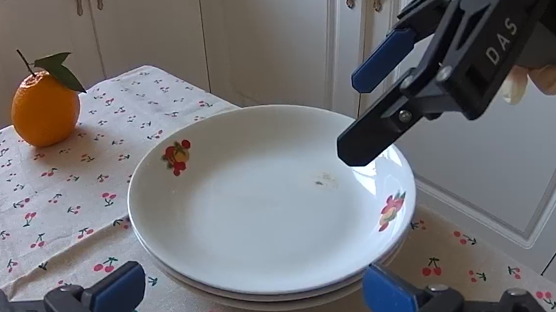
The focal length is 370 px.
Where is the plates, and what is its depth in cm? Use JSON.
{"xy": [270, 198], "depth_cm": 25.4}
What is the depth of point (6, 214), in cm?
27.5
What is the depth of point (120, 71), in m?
1.057
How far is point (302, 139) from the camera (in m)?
0.284
